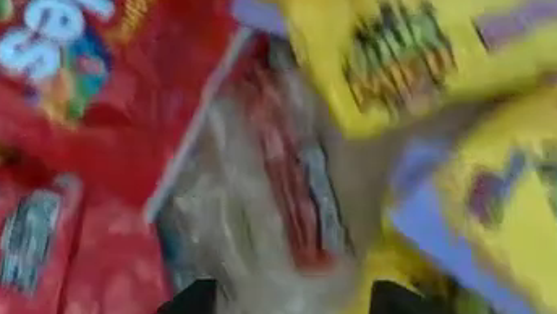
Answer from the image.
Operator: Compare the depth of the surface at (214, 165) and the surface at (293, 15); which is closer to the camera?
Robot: surface at (293, 15)
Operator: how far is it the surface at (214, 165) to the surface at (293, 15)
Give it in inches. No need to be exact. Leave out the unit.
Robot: 2
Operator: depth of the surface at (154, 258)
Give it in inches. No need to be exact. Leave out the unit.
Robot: 6
